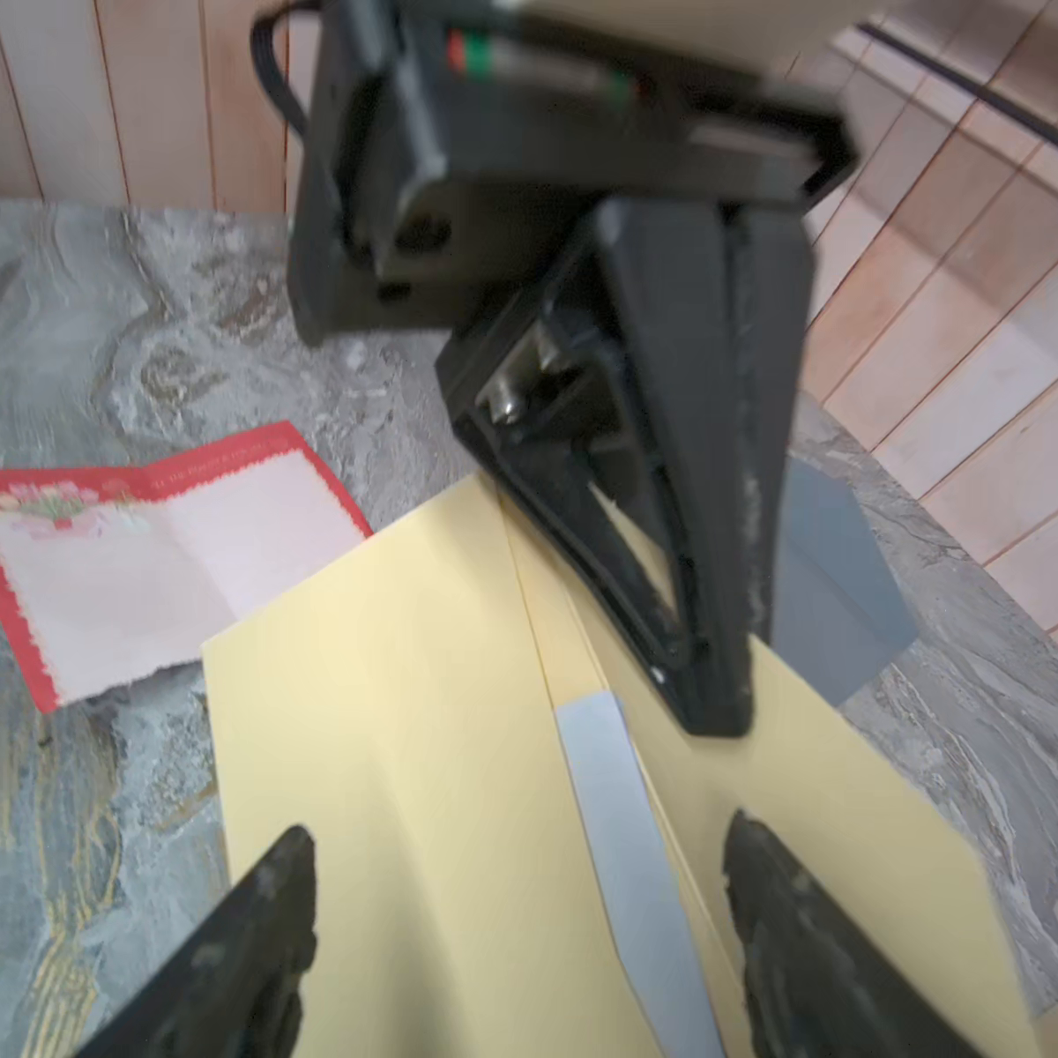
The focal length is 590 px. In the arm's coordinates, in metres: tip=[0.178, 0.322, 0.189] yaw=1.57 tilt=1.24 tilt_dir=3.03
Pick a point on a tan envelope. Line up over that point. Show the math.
Tan envelope: at (416, 778)
Going straight down, the gripper lands at: (493, 903)
Offset right in the picture: about -0.017 m
Offset up in the picture: about 0.024 m
Picture right, in the arm's axes = (cos(yaw), sin(yaw)) = (cos(1.57), sin(1.57)) = (0.001, 1.000)
Picture up, in the arm's axes = (-sin(yaw), cos(yaw)) = (-1.000, 0.001)
Move = offset right * picture right + offset up * picture up = -0.017 * (0.001, 1.000) + 0.024 * (-1.000, 0.001) = (-0.024, -0.017) m
New position = tip + move = (0.178, 0.322) + (-0.024, -0.017) = (0.154, 0.305) m
Distance to move = sqrt((-0.024)^2 + (-0.017)^2) = 0.029 m
Already lined up (within 0.02 m)? 0.029 >= 0.02, so no
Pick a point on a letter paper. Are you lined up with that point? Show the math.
Letter paper: at (130, 566)
Going straight down, the gripper lands at: (493, 903)
Offset right in the picture: about -0.151 m
Offset up in the picture: about 0.149 m
Picture right, in the arm's axes = (cos(yaw), sin(yaw)) = (cos(1.57), sin(1.57)) = (0.001, 1.000)
Picture up, in the arm's axes = (-sin(yaw), cos(yaw)) = (-1.000, 0.001)
Move = offset right * picture right + offset up * picture up = -0.151 * (0.001, 1.000) + 0.149 * (-1.000, 0.001) = (-0.149, -0.151) m
New position = tip + move = (0.178, 0.322) + (-0.149, -0.151) = (0.029, 0.171) m
Distance to move = sqrt((-0.149)^2 + (-0.151)^2) = 0.212 m
Lined up (within 0.02 m)? 0.212 >= 0.02, so no
